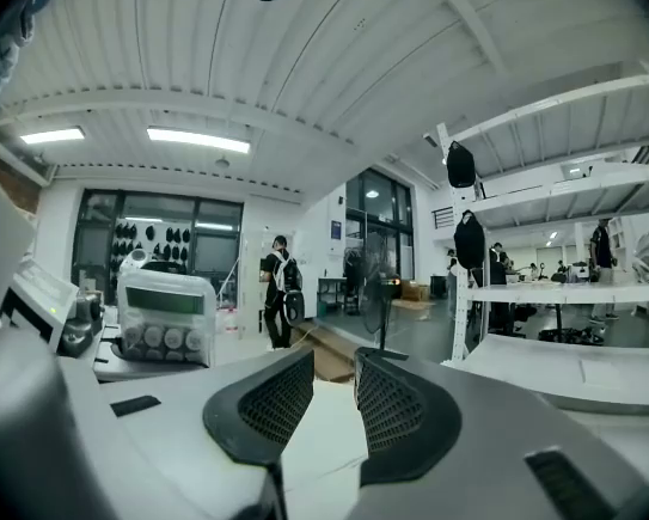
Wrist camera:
How far is the spot at pixel (330, 167) from me, looking through this camera?
A. 1.0 m
B. 2.7 m
C. 0.6 m
D. 1.6 m
Answer: B. 2.7 m
How far is the spot at pixel (475, 307) from me, looking through this camera?
A. 2.1 m
B. 3.3 m
Answer: A. 2.1 m
How far is the spot at pixel (191, 214) from me, looking through this camera?
A. 3.1 m
B. 1.7 m
C. 5.6 m
D. 0.9 m
Answer: A. 3.1 m
